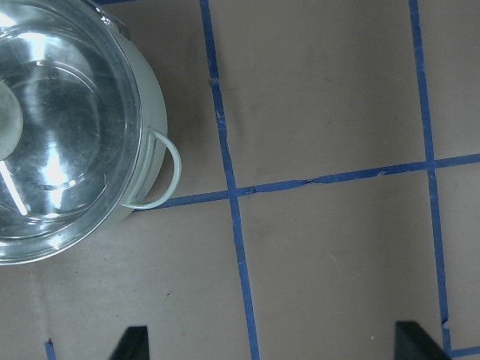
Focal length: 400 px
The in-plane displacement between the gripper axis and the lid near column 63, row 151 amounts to 7.7 in to the left and 2.5 in up.
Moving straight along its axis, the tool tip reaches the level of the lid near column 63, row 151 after 10.7 in.
